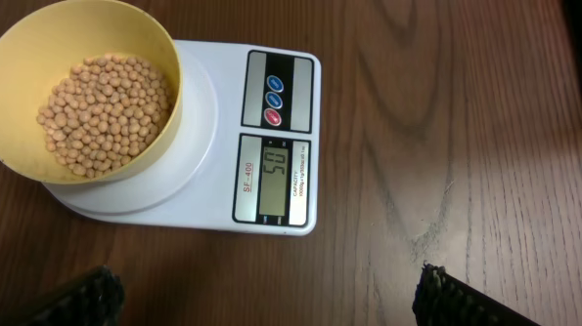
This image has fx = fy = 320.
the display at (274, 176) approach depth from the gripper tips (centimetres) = 14.5
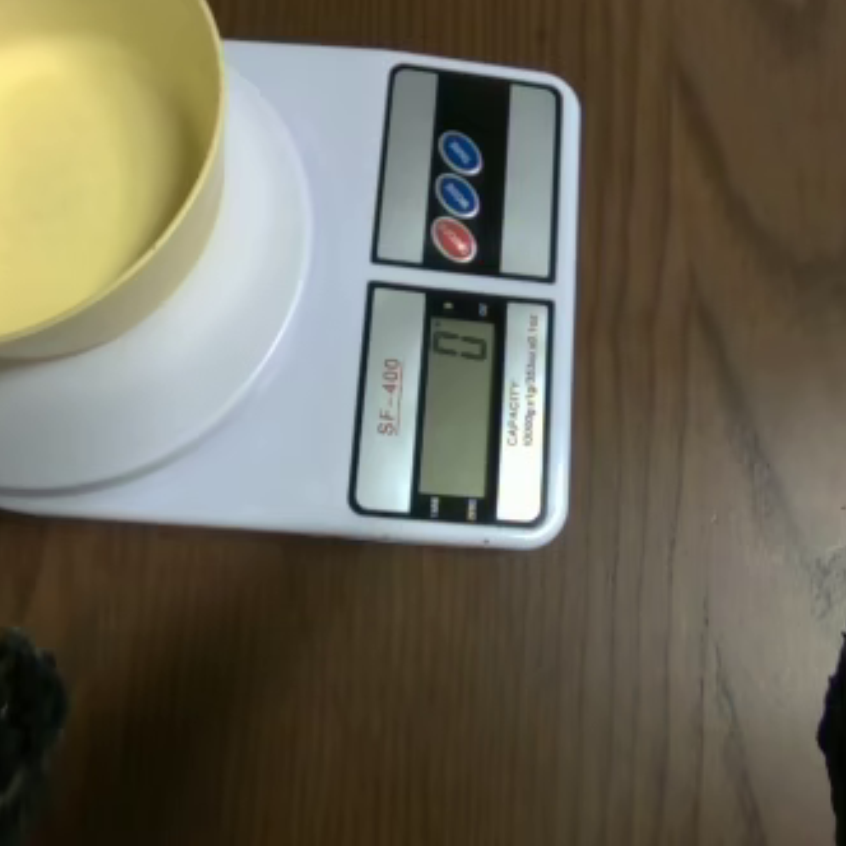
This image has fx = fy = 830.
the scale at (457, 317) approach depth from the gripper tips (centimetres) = 16.0
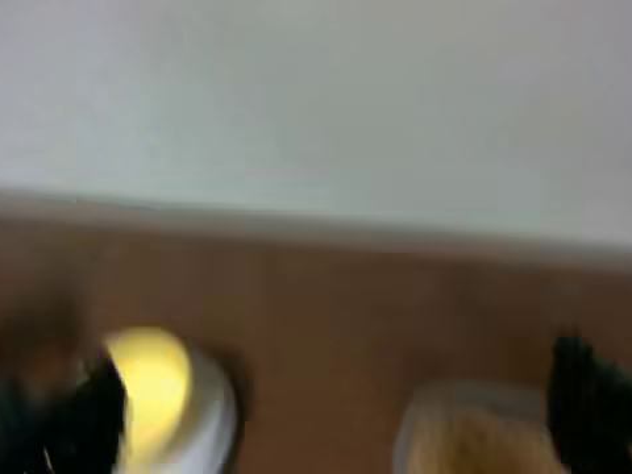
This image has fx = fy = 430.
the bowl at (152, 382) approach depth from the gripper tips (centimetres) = 21.2
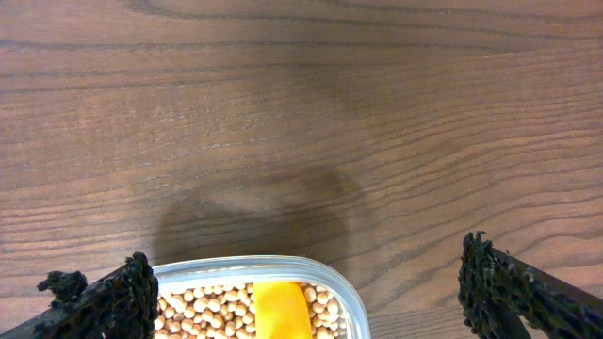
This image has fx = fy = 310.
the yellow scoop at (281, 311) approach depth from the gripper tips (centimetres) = 4.6
